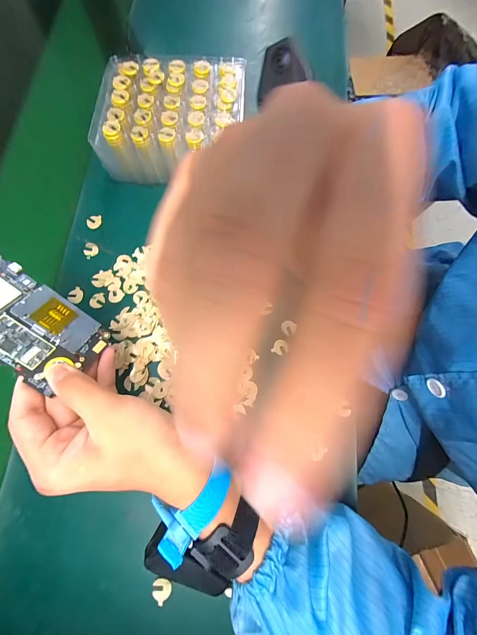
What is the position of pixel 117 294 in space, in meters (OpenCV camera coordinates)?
(-0.145, -0.027, 0.304)

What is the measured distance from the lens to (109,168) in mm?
317

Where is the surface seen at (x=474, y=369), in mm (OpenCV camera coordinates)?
(199, 44, 214)

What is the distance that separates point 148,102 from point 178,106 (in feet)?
0.124

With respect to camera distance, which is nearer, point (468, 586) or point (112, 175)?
point (468, 586)

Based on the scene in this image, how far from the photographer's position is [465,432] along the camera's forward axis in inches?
9.01

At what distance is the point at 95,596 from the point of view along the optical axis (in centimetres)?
23.2

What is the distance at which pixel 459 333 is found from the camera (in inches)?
9.21

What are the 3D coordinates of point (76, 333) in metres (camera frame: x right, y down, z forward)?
(-0.137, 0.013, 0.215)

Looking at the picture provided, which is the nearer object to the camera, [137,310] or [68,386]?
[68,386]

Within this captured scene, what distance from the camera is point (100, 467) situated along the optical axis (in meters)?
0.169

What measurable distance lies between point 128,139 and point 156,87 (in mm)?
81

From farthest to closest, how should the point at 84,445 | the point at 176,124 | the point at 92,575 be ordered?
the point at 176,124
the point at 92,575
the point at 84,445

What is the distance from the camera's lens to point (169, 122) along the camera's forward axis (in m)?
0.296

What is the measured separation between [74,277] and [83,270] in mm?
14

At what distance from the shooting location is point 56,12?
370 mm

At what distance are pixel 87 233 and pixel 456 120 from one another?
39.8 cm

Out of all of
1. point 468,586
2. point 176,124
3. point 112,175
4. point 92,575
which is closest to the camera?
point 468,586

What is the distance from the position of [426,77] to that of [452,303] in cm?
61.6

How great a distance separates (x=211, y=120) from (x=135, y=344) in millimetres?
274

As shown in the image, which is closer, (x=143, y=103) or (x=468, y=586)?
(x=468, y=586)

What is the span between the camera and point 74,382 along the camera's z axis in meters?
0.183

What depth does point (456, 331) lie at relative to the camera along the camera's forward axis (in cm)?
23.7
